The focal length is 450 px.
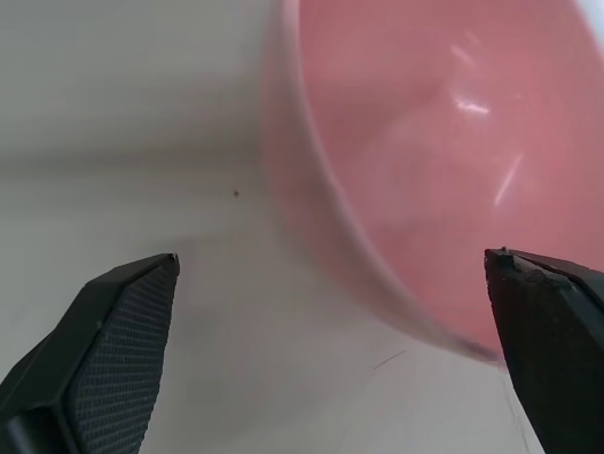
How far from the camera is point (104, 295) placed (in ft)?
0.243

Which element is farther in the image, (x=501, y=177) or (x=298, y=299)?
(x=501, y=177)

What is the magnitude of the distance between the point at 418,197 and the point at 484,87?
6.2 centimetres

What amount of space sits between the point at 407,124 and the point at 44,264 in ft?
0.420

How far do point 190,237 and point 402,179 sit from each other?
0.081 m

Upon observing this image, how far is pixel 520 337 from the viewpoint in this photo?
0.283 feet

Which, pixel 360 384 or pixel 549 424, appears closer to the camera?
pixel 549 424

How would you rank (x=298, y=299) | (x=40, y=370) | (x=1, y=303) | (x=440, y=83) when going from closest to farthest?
(x=40, y=370) < (x=1, y=303) < (x=298, y=299) < (x=440, y=83)

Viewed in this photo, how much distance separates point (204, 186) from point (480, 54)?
0.133 meters

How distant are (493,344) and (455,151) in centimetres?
8.8

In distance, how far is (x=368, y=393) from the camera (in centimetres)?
14.1

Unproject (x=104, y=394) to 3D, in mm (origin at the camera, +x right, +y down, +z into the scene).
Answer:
(-29, 25, 66)

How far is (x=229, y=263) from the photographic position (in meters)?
0.123

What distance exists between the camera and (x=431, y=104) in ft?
0.577

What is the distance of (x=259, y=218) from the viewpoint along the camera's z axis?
12.9cm

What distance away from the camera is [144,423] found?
8.1cm

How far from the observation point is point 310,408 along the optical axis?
0.422ft

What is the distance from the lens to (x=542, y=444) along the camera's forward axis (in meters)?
0.079

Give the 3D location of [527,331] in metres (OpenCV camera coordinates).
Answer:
(0.042, 0.019, 0.084)

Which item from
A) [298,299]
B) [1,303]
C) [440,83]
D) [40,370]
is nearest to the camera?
[40,370]

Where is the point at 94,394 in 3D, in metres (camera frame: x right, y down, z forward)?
(-0.029, 0.024, 0.063)

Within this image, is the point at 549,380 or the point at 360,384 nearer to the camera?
the point at 549,380

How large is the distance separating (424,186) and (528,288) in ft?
0.293
